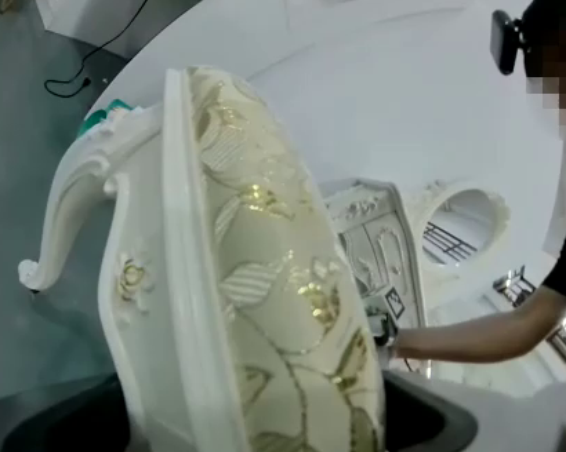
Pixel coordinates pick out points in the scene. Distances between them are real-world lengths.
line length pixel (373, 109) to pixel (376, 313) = 973 millimeters
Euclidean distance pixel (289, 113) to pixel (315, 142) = 184 millimeters
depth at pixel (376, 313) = 315 millimeters
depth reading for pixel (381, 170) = 1013 millimeters
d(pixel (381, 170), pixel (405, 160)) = 130 millimeters
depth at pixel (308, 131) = 998 millimeters
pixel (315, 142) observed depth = 1010 millimeters
